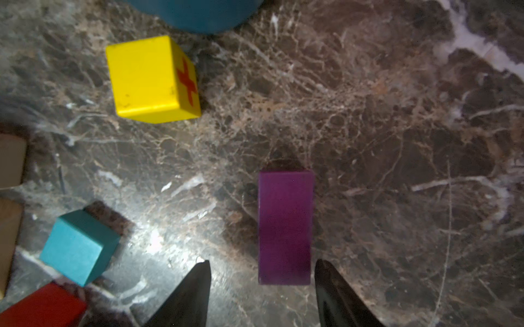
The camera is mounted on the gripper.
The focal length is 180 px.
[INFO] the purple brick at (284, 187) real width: 0.028 m
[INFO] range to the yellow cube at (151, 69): 0.079 m
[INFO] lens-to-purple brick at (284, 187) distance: 0.097 m
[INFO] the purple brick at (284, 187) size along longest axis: 0.058 m
